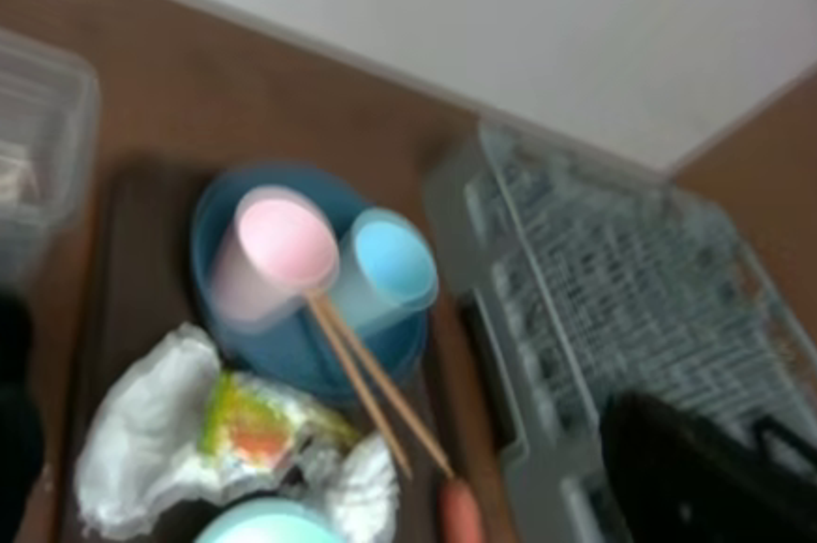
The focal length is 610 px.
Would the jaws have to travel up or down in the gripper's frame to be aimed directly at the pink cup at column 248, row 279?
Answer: down
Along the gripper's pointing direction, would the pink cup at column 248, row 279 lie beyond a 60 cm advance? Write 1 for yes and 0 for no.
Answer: 0
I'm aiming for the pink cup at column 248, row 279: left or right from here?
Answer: left
